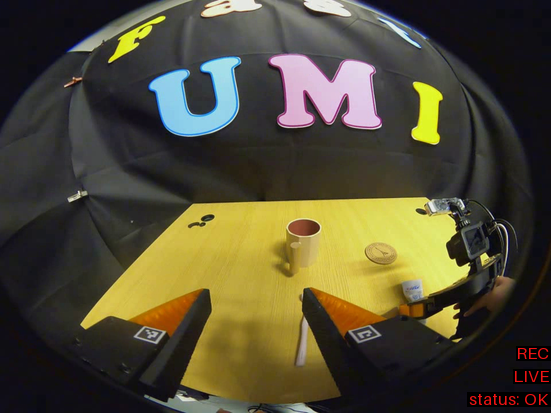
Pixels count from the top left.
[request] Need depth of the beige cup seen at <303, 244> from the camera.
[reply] Looks like 378 mm.
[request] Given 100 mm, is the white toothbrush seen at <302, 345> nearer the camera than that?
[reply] No.
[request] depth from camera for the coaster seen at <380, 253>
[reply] Around 415 mm.
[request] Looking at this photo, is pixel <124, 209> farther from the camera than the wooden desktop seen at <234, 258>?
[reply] Yes.
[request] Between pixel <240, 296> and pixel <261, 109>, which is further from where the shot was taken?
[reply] That's pixel <261, 109>.
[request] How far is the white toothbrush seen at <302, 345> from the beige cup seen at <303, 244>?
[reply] Around 231 mm.
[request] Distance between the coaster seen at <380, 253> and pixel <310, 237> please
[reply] approx 222 mm
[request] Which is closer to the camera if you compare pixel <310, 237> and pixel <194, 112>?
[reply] It looks like pixel <310, 237> is nearer.
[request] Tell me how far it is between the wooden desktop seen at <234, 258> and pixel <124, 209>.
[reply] 566 mm
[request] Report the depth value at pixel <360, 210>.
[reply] Looks like 641 mm.
